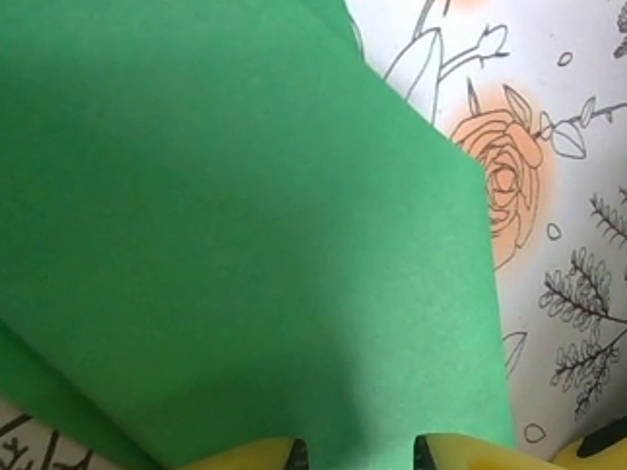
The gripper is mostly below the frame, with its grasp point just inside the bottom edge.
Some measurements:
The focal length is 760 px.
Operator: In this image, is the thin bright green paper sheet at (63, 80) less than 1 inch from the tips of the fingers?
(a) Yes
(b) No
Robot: (b)
